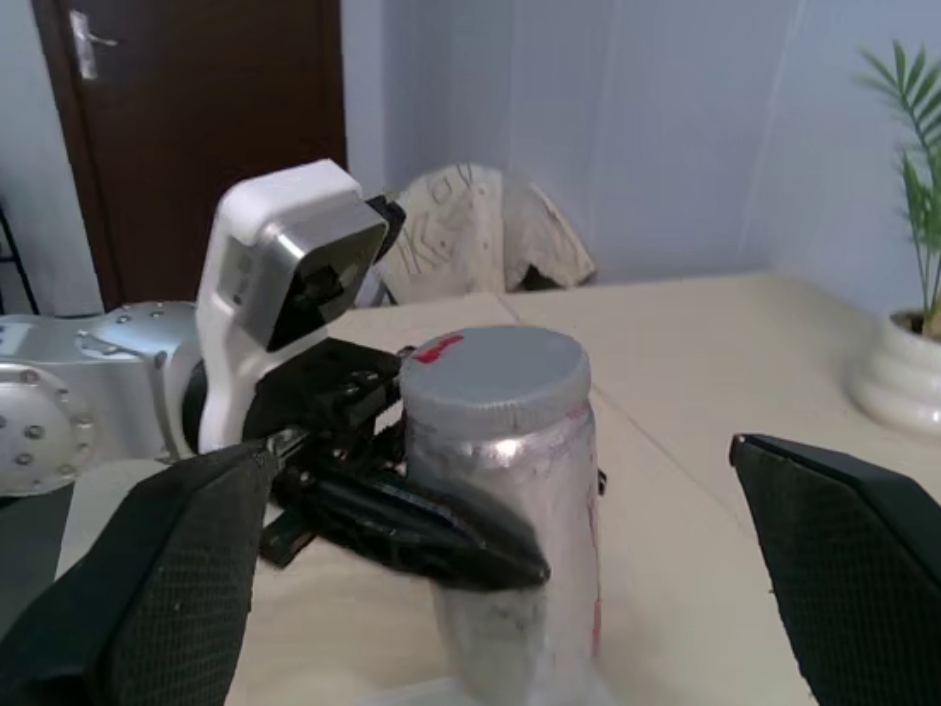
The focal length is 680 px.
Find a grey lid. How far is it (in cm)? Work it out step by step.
Location: (482, 383)
Edges: (402, 382), (590, 382)
Size in the image = 590 - 402 = 188 px
Actual size ~ 4.9 cm
Depth = focal length * actual size / size in the image = 680 * 4.9 / 188 = 17.7 cm
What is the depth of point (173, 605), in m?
0.07
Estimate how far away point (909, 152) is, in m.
0.50
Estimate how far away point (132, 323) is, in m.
0.23
